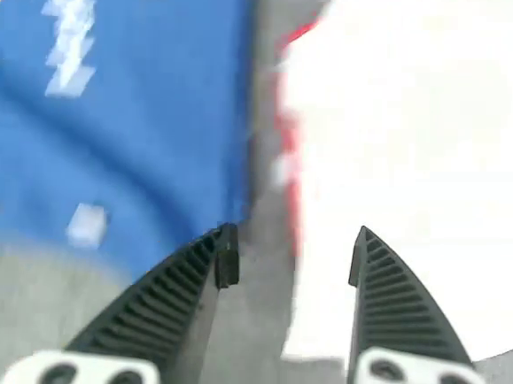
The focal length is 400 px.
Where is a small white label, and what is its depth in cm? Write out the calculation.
Position in the image: (87, 225)
Opposite edges: (83, 247), (89, 204)
Size in the image = √((89 - 83)² + (247 - 204)²) = 43 px
Physical size ≈ 2.6 cm
Depth = focal length · physical size / size in the image = 400 · 2.6 / 43 = 24.2 cm
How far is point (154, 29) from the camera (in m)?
0.21
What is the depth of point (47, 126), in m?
0.22
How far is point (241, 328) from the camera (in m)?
0.25
